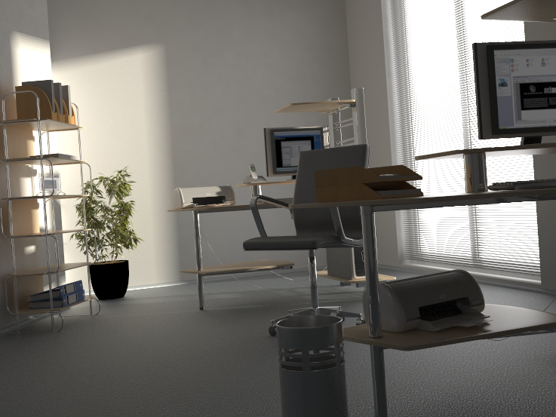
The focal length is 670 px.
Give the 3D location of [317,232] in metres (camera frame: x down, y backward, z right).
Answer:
(0.15, -4.03, 0.24)

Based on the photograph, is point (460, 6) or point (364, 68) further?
point (364, 68)

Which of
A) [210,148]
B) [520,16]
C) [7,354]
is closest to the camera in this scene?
[520,16]

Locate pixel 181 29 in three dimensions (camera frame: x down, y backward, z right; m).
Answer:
(-1.74, -6.55, -0.94)

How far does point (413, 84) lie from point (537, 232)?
2.06 metres

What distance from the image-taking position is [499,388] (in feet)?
8.03

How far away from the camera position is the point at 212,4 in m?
6.65

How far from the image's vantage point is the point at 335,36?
7066mm

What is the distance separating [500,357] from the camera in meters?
2.88

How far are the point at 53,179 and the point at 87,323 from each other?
1.00 m

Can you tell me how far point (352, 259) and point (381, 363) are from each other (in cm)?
262

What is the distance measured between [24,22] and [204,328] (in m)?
2.72

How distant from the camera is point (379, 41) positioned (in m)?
6.43

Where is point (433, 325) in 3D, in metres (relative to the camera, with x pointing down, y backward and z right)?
(0.39, -2.24, 0.52)

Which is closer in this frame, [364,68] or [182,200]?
[182,200]

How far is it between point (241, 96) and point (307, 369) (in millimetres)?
5024

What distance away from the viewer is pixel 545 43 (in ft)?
8.40

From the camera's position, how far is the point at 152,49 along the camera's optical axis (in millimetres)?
6459

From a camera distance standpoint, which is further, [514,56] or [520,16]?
[520,16]

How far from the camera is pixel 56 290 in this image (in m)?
4.64

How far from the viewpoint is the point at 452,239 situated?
5.81m

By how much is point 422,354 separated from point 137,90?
4.31 metres

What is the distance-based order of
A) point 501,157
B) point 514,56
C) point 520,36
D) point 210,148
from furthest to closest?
point 210,148, point 501,157, point 520,36, point 514,56
